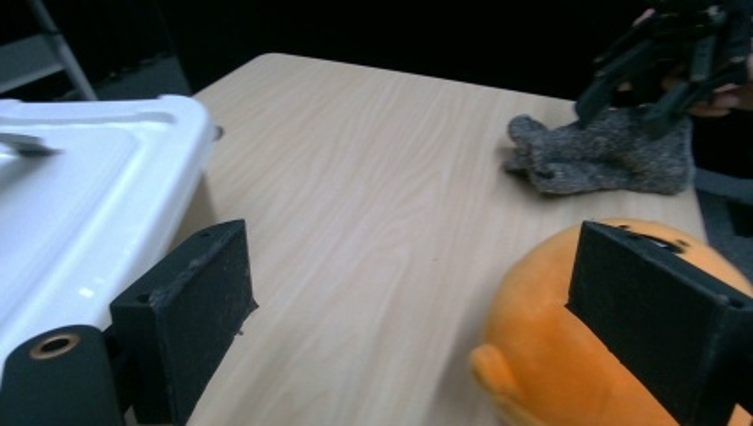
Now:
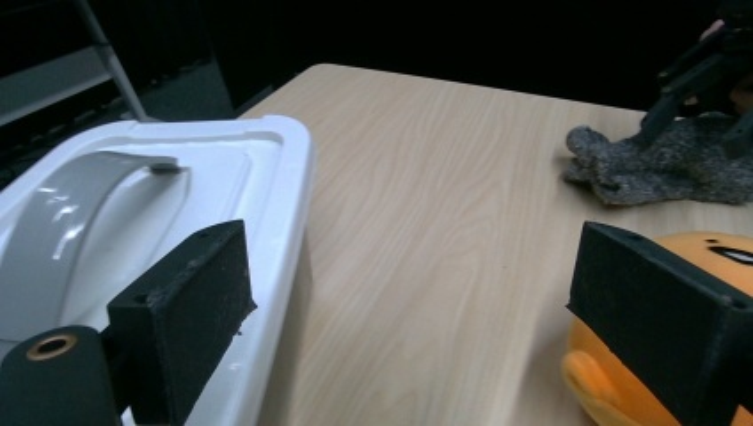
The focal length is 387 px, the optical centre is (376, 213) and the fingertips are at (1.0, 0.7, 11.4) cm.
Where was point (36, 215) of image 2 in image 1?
out of view
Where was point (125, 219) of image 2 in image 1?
out of view
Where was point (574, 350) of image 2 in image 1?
[483, 344]
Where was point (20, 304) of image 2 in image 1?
out of view
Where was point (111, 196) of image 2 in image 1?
out of view
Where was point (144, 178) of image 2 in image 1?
[10, 161]
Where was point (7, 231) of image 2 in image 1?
out of view
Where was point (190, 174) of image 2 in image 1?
[64, 157]
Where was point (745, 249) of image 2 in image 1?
[660, 237]
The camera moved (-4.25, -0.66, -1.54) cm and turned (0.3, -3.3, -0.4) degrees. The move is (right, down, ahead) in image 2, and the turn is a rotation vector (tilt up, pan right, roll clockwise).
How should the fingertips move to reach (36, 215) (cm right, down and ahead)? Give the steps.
Same point in image 1: out of view, so can't triangulate
Estimated depth: about 15.2 cm
Right of the camera = (x - centre x) * depth / focal length = (36 - 376) * 15.2 / 387 = -13.4 cm
Down from the camera = (y - centre y) * depth / focal length = (215 - 213) * 15.2 / 387 = 0.1 cm
From the fingertips = (right, down, depth) - fingertips = (-13.4, 0.1, 15.2) - (1.0, 0.7, 11.4) = (-14.4, -0.6, 3.8) cm
Would the fingertips close on that exact spot? no
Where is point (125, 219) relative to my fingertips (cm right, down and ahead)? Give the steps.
Same point in image 1: out of view, so can't triangulate
Estimated depth: about 19.0 cm
Right of the camera: about -12.5 cm
Down from the camera: about 0.3 cm
From the fingertips = (right, down, depth) - fingertips = (-12.5, 0.3, 19.0) - (1.0, 0.7, 11.4) = (-13.5, -0.4, 7.6) cm
Would the fingertips close on that exact spot? no
